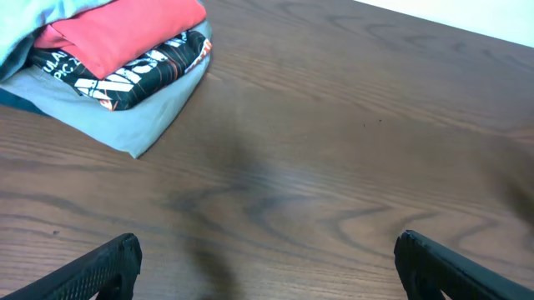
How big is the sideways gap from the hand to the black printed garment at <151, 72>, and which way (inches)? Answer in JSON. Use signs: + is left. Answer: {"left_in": 6.1}
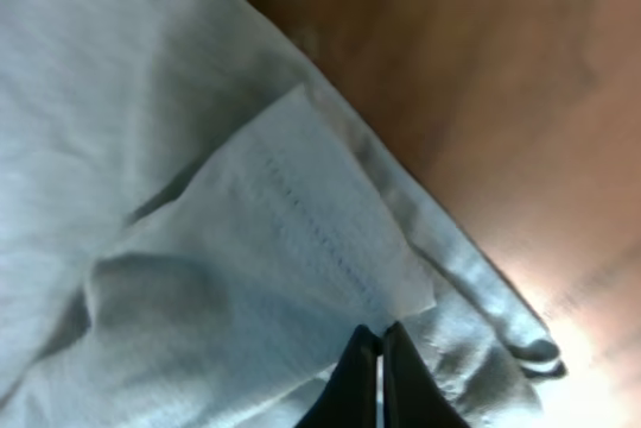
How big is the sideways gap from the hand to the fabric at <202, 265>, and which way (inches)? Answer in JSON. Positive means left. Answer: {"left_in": 1.9}
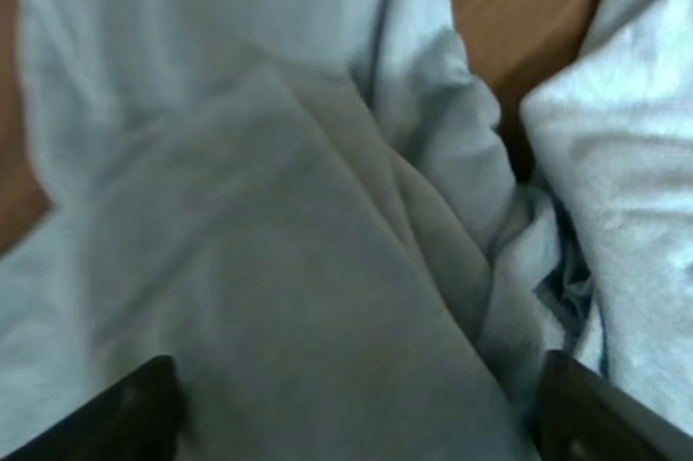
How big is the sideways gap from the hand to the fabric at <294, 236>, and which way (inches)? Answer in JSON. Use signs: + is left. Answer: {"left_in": 0.5}
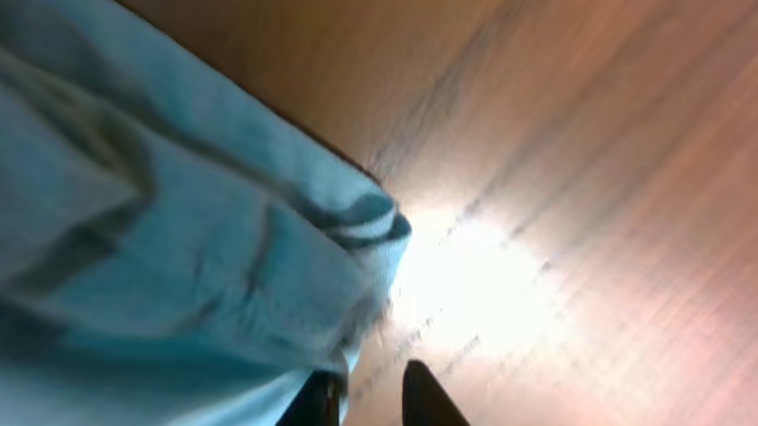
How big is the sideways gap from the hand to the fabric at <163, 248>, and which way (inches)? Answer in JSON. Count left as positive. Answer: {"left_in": 1.5}
